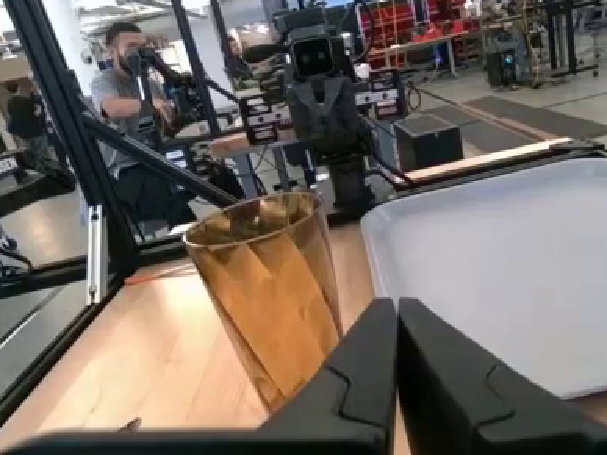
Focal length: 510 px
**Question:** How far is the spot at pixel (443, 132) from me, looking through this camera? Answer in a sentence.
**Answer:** As far as I can tell, the spot at pixel (443, 132) is 231 cm from the camera.

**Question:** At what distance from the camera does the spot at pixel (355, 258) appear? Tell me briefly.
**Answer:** The depth of the spot at pixel (355, 258) is 63 cm.

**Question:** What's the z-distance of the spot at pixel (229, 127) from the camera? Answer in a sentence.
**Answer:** The spot at pixel (229, 127) has a depth from the camera of 231 cm.

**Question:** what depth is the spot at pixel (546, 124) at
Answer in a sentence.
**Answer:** The spot at pixel (546, 124) is at a depth of 373 cm.

